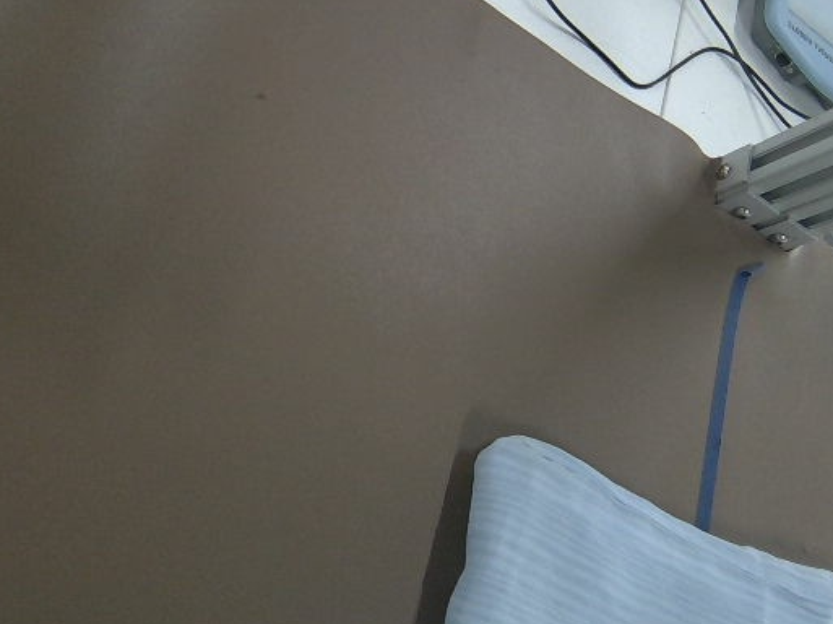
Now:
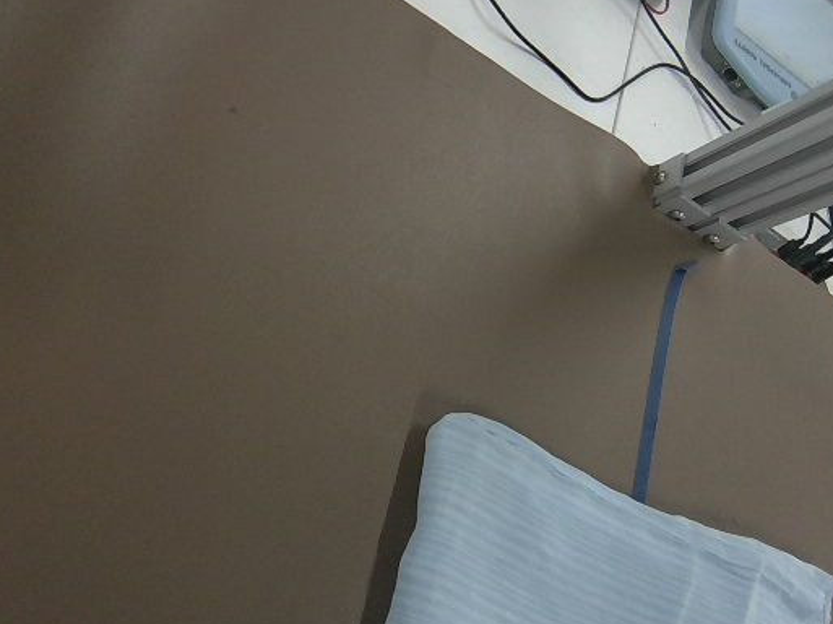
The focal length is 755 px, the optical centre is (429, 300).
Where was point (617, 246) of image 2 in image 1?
[678, 246]
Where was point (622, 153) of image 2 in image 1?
[683, 144]
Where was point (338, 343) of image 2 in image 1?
[378, 359]
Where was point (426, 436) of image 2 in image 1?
[475, 462]
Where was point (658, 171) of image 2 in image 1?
[721, 164]
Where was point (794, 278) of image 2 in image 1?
out of view
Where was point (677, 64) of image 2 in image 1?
[727, 48]
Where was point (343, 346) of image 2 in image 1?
[383, 363]
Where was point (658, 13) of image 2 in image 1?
out of view
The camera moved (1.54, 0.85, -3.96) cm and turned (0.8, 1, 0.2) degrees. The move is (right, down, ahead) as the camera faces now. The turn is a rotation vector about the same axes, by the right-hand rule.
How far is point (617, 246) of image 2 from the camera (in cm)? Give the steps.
In image 1: (678, 246)
Lens distortion: small
Corrected for the turn = (678, 246) rotated by (-0.8, -1, -0.2) degrees = (663, 256)
Parallax in x = 663 - 617 = 46 px
Pixels from centre = 663 - 429 = 234 px
Depth = (focal length * move right - pixels from centre * move ahead) / parallax = (755 * 1.54 - 234 * (-3.96)) / 46 = (1162.7 - (-926.64)) / 46 = 2089.34 / 46 = 45.4 cm
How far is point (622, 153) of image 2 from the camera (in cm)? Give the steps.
In image 1: (683, 144)
Lens distortion: small
Corrected for the turn = (683, 144) rotated by (-0.8, -1, -0.2) degrees = (667, 155)
Parallax in x = 667 - 622 = 45 px
Pixels from centre = 667 - 429 = 238 px
Depth = (focal length * move right - pixels from centre * move ahead) / parallax = (755 * 1.54 - 238 * (-3.96)) / 45 = (1162.7 - (-942.48)) / 45 = 2105.18 / 45 = 46.8 cm
